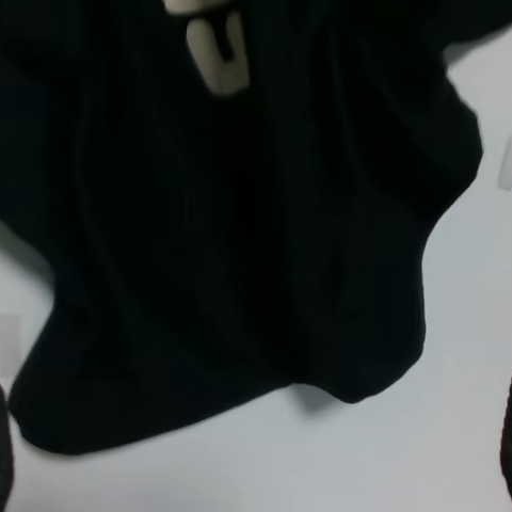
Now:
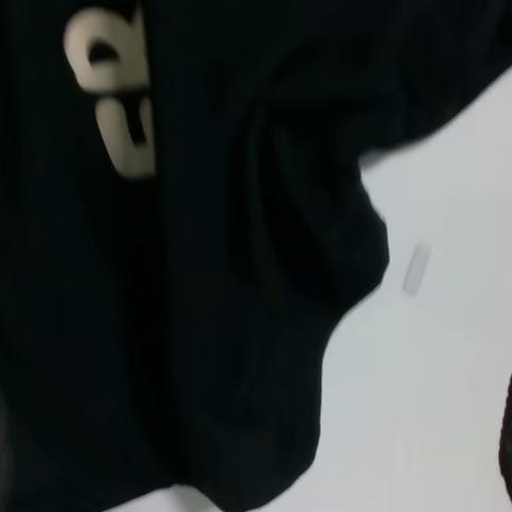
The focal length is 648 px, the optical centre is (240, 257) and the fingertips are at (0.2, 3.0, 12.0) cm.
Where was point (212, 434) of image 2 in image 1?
[323, 331]
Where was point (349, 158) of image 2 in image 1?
[435, 51]
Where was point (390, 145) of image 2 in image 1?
[473, 38]
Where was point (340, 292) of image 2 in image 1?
[435, 190]
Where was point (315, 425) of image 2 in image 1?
[419, 321]
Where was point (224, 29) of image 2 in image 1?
out of view
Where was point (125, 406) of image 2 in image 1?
[240, 313]
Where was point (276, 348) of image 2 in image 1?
[376, 248]
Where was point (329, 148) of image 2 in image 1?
[413, 44]
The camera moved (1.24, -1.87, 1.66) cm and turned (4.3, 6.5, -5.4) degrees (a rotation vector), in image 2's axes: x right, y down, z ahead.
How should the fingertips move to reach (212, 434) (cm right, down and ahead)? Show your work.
Match in image 1: (323, 331)
Lens distortion: small
Without the rotation = (323, 331) rotated by (-4.3, -6.5, 5.4) degrees = (240, 384)
Disparity in y = 384 - 434 = -50 px
Pixels from centre = 384 - 257 = 127 px
Depth = (focal length * move down - pixels from centre * move ahead) / disparity = (648 * (-1.87) - 127 * 1.66) / (-50) = (-1211.76 - 210.82) / (-50) = -1422.58 / (-50) = 28.5 cm
Right of the camera = (x - centre x) * depth / focal length = (212 - 240) * 28.5 / 648 = -1.2 cm
Down from the camera = (y - centre y) * depth / focal length = (434 - 257) * 28.5 / 648 = 7.8 cm
Offset = (right, down, depth) - fingertips = (-1.2, 7.8, 28.5) - (0.2, 3.0, 12.0) = (-1.4, 4.8, 16.5) cm
Would closing now pinch that exact spot? no
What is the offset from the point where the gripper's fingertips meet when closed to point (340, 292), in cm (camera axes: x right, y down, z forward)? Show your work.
Match in image 1: (435, 190)
Lens distortion: small
Without the rotation = (435, 190) rotated by (-4.3, -6.5, 5.4) degrees = (360, 255)
Disparity in y = 255 - 292 = -37 px
Pixels from centre = 255 - 257 = -2 px
Depth = (focal length * move down - pixels from centre * move ahead) / disparity = (648 * (-1.87) - (-2) * 1.66) / (-37) = (-1211.76 - (-3.32)) / (-37) = -1208.44 / (-37) = 32.7 cm
Right of the camera = (x - centre x) * depth / focal length = (340 - 240) * 32.7 / 648 = 5.0 cm
Down from the camera = (y - centre y) * depth / focal length = (292 - 257) * 32.7 / 648 = 1.8 cm
Offset = (right, down, depth) - fingertips = (5.0, 1.8, 32.7) - (0.2, 3.0, 12.0) = (4.8, -1.2, 20.7) cm
Would closing now pinch that exact spot? no
